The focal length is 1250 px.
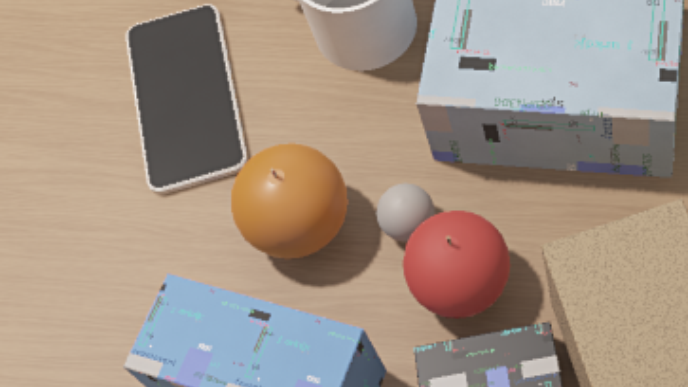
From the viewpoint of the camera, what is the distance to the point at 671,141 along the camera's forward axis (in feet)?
2.640

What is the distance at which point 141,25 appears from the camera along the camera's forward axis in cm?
99.3

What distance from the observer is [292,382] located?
2.496 feet

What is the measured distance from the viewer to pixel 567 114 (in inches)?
31.48

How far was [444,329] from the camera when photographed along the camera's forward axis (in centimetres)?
84.0
